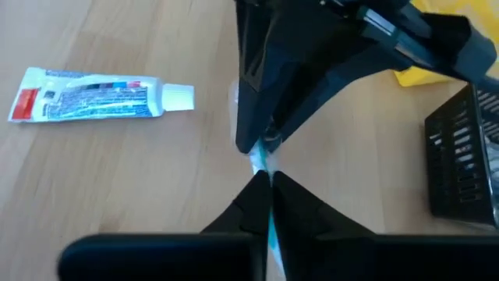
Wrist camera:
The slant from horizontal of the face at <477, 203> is 81°.
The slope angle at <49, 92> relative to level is 11°.
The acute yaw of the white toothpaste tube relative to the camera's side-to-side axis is 1°.
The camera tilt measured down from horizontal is 65°.
